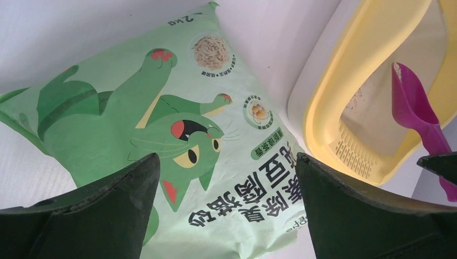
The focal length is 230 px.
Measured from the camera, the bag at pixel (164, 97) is 217 mm away.
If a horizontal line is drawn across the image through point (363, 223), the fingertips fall above it.
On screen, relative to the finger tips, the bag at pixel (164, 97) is higher.
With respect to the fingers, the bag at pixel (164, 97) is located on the left.
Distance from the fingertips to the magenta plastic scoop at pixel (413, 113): 355 mm.
